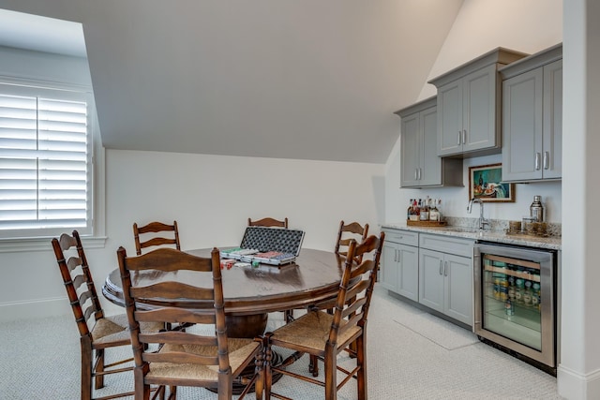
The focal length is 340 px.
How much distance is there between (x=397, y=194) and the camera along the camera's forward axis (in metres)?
4.60

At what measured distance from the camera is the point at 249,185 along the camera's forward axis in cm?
404

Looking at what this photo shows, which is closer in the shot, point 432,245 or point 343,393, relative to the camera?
point 343,393

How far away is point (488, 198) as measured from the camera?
3.36 meters

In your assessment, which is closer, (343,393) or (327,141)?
(343,393)

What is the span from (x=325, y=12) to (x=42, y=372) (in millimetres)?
3537

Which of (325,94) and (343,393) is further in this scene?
(325,94)

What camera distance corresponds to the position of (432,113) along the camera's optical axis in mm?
3674

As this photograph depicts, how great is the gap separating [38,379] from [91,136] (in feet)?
7.35

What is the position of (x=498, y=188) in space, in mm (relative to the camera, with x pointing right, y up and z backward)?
(1914, 109, -3262)

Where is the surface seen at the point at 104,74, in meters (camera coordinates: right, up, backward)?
(-1.65, 1.06, -2.85)

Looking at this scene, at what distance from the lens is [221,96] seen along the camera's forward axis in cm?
335

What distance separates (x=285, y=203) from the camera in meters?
4.23

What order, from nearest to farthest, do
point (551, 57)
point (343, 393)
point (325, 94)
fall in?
point (343, 393)
point (551, 57)
point (325, 94)

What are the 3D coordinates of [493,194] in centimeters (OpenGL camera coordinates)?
(190, 6, -331)

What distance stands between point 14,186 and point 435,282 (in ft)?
13.5

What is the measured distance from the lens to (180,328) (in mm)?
2400

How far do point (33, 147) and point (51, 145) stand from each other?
5.6 inches

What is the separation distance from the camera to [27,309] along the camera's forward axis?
128 inches

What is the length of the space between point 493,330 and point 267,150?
2868mm

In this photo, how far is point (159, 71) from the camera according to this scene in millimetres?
2977

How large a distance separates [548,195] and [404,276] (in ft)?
5.15

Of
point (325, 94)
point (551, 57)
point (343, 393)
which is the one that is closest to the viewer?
point (343, 393)
